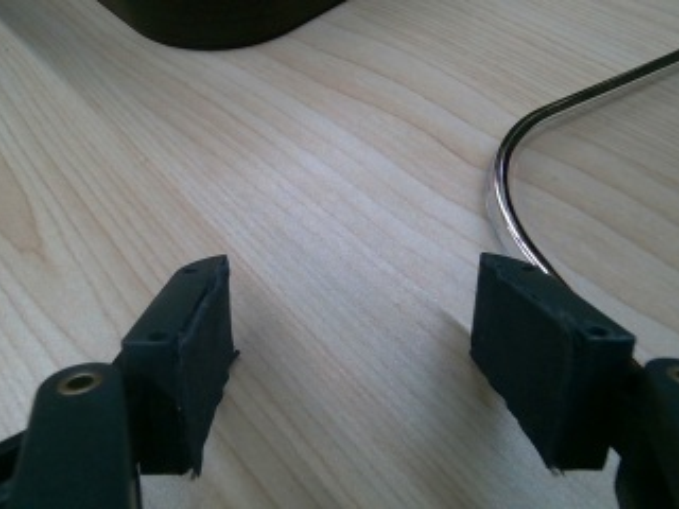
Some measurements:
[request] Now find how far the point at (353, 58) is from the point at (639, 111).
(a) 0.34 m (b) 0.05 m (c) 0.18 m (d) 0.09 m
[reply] (d)
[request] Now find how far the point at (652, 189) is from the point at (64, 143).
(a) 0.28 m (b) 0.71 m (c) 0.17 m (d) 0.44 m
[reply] (c)
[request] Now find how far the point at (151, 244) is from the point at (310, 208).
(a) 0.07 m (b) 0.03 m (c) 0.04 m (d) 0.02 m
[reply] (c)
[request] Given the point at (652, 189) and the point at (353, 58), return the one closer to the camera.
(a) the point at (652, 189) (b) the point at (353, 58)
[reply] (a)
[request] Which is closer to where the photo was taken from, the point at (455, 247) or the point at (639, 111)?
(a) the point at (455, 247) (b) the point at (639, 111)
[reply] (a)
